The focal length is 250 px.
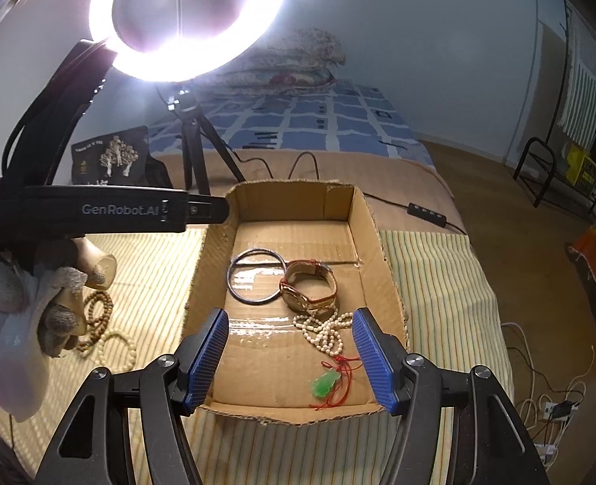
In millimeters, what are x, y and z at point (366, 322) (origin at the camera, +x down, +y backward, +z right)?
(35, -102, 30)

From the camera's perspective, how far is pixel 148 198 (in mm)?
94

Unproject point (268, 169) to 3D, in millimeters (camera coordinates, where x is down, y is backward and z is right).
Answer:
(-140, -456, -56)

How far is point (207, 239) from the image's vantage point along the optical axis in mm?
245

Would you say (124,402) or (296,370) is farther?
(296,370)

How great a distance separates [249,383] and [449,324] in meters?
0.222

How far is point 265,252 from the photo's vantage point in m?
0.297

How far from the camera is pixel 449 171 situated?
1.166 metres

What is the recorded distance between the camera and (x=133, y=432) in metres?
0.148

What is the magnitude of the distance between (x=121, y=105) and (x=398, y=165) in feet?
3.059

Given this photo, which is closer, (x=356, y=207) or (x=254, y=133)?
(x=356, y=207)

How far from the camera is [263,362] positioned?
209 millimetres

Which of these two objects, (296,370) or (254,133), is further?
(254,133)

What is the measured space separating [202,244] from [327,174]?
0.288 m

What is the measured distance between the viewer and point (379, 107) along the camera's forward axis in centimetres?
86.6

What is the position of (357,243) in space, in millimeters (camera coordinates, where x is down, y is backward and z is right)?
(1, -299, 73)

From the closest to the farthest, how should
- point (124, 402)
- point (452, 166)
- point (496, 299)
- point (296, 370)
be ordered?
point (124, 402) < point (296, 370) < point (496, 299) < point (452, 166)

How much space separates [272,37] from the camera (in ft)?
2.401

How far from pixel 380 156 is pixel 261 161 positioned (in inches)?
10.24

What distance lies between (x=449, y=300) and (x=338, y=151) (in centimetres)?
40.5

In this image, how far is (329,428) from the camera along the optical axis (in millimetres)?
171

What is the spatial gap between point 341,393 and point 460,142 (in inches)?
72.49

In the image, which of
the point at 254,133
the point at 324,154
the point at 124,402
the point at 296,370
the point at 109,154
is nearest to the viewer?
the point at 124,402
